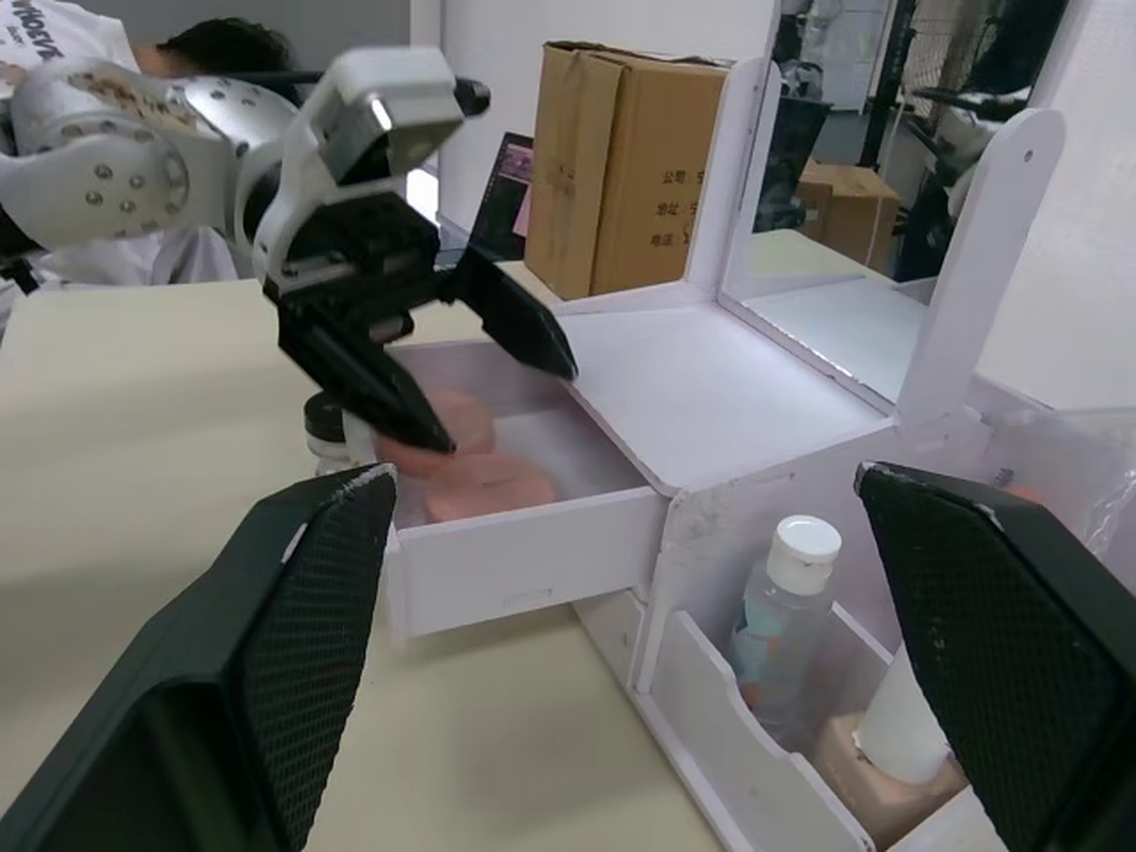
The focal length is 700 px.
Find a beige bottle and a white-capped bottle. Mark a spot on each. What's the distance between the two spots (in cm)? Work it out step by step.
Beige bottle: at (884, 758), depth ~ 20.8 cm
White-capped bottle: at (778, 631), depth ~ 24.9 cm
Offset in the image plane ~ 3.3 cm
Depth offset = 24.9 - 20.8 = 4.1 cm
Distance = sqrt(offset in the image plane**2 + depth offset**2) = sqrt(3.3**2 + 4.1**2) = 5.3 cm
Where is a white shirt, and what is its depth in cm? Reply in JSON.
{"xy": [155, 258], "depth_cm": 84.7}
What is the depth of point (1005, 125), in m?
0.231
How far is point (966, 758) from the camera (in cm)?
7.7
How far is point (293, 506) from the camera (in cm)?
7.5
